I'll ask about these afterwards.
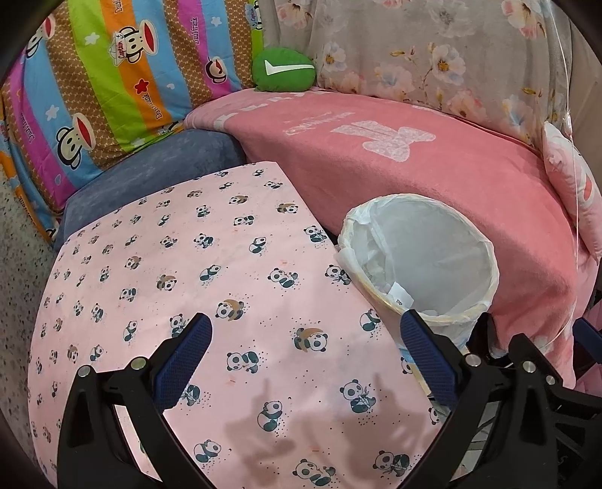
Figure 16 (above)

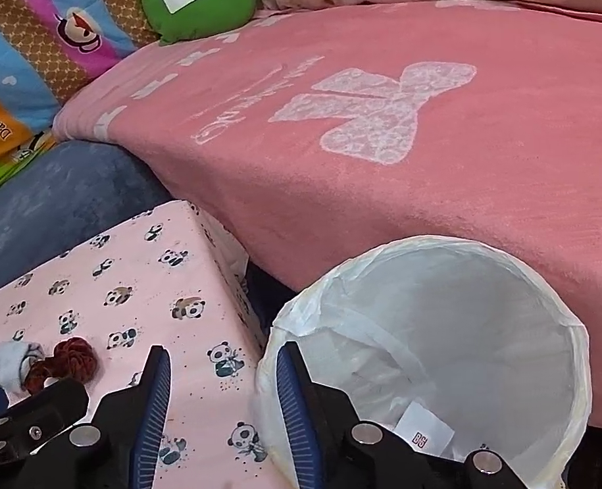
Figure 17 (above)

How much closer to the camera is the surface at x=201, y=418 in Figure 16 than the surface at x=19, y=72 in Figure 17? 0.645 m
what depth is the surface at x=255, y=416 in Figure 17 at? 0.271 m
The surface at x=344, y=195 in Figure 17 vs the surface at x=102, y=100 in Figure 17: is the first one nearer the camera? yes
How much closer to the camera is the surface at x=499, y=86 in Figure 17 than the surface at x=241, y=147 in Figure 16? 0.320 m
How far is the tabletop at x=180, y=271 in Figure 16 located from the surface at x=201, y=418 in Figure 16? 0.203 m
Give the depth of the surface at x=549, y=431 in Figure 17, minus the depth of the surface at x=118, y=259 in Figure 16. -0.090 m
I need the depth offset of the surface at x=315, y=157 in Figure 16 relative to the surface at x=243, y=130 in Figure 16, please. -0.152 m
